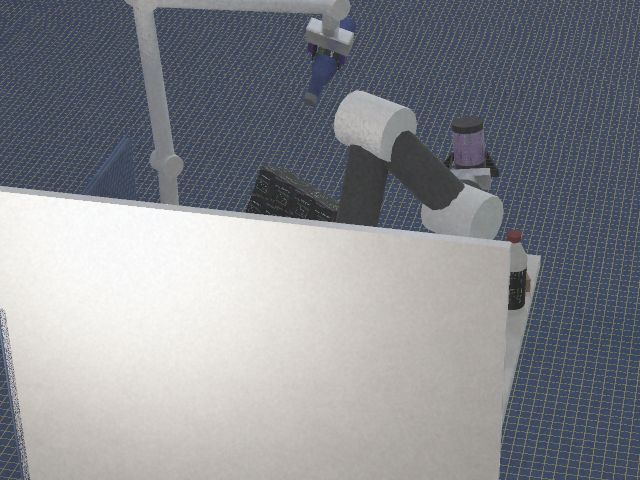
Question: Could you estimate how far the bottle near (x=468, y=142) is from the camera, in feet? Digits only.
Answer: 10.7

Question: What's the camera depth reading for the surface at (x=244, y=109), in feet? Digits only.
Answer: 20.1

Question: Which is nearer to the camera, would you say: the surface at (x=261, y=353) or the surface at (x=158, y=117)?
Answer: surface at (x=261, y=353)

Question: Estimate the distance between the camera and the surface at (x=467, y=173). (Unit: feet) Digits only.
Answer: 10.4

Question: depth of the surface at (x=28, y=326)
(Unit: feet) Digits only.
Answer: 9.9

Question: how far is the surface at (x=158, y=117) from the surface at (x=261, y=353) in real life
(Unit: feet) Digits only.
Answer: 2.4

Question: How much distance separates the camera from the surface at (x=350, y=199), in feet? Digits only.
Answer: 10.0

